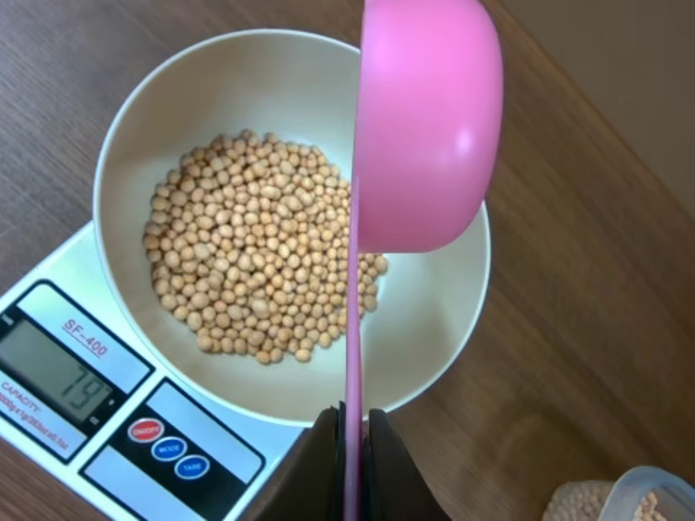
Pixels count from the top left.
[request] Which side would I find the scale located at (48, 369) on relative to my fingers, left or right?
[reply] Left, judging by the image.
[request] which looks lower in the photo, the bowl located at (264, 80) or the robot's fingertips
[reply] In the photo, the robot's fingertips appear lower than the bowl located at (264, 80).
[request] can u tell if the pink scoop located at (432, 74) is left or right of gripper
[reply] From what I can see, right.
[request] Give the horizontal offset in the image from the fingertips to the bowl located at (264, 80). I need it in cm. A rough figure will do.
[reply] I'd say 4 centimeters to the left.
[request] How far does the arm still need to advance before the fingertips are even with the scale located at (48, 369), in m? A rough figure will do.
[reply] Estimated 0.10 meters.
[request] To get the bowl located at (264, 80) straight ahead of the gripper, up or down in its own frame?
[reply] To aim directly at the bowl located at (264, 80), the end effector must shift, in its own frame, up.
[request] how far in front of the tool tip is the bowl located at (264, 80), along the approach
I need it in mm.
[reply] Looks like 166 millimeters.
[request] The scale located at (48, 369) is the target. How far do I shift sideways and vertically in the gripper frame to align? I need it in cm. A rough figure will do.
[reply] The gripper should go 14 centimeters to the left and 6 centimeters down.
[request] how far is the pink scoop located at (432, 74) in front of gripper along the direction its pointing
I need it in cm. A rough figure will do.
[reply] Around 3 centimeters forward.
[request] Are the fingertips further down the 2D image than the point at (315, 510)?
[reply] No.
